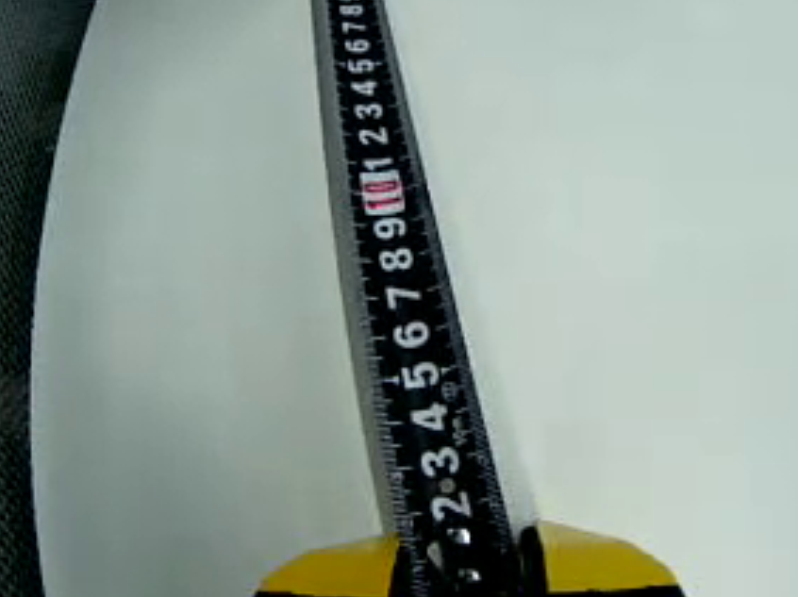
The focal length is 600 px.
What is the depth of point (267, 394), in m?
0.15
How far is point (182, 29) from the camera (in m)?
0.22
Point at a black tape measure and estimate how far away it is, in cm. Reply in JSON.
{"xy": [423, 420], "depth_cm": 13.1}
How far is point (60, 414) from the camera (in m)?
0.15
